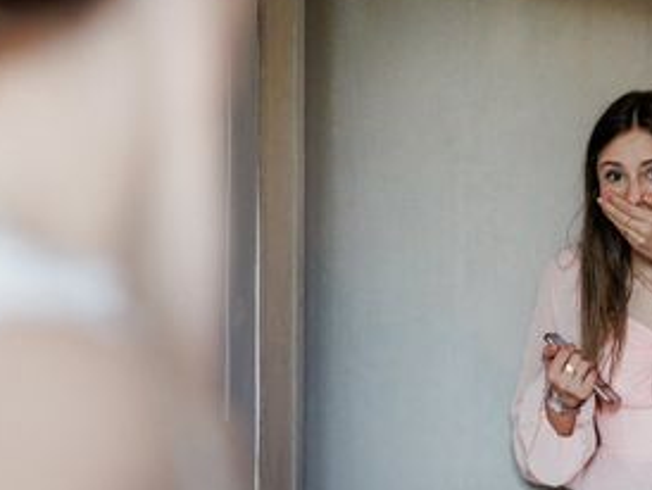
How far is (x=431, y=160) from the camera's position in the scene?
4746 mm

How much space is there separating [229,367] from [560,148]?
1.52m

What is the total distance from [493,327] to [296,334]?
1192mm

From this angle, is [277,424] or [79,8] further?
[277,424]

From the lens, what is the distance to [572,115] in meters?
4.77

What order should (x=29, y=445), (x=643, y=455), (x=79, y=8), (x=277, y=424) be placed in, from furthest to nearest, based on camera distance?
(x=643, y=455)
(x=277, y=424)
(x=79, y=8)
(x=29, y=445)

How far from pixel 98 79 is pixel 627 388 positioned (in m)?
4.21

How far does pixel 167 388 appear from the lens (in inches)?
13.6

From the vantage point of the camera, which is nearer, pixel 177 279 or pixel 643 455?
pixel 177 279

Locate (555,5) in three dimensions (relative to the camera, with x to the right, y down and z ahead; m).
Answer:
(0.51, -0.53, 4.80)

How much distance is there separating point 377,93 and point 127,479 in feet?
14.3

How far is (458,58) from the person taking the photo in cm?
476

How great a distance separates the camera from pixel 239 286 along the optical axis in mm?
3389

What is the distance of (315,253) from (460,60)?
554 mm

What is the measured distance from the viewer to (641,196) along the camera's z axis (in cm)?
455

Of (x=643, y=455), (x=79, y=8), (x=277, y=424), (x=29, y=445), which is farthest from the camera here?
(x=643, y=455)

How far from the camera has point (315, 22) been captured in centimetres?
457

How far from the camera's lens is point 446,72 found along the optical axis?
4737mm

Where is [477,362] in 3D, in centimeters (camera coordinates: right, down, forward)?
(33, 26, 476)

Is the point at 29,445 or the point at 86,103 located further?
the point at 86,103

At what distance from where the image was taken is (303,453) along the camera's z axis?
441 cm

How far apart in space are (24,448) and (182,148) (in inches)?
3.8

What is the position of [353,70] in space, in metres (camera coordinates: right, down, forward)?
(0.06, -0.38, 4.62)
